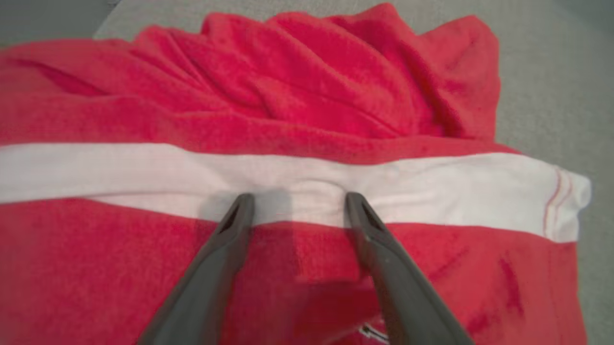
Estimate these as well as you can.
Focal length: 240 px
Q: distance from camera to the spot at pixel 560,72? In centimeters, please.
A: Depth: 15.8 cm.
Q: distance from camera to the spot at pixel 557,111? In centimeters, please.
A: Depth: 14.7 cm.
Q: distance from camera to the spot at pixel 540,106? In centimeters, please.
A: Depth: 14.4 cm.
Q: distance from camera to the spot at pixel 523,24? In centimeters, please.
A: Depth: 16.2 cm.
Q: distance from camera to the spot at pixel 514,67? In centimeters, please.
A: Depth: 14.7 cm.
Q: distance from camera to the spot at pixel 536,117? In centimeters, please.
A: Depth: 14.1 cm.
